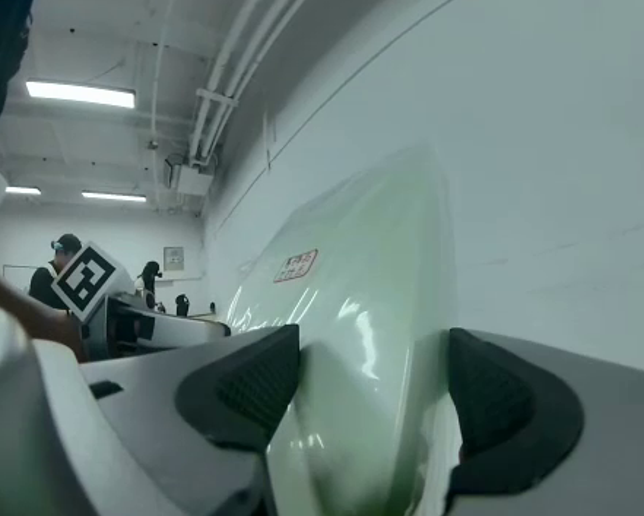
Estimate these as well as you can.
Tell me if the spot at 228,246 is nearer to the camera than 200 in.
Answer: yes
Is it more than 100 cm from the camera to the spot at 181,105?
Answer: yes
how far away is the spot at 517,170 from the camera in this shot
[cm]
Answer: approx. 43.8 cm
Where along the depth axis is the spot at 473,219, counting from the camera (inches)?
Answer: approx. 22.6 in
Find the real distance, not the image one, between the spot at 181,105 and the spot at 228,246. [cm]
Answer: approx. 214.1 cm
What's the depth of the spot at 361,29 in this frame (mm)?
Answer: approx. 869 mm
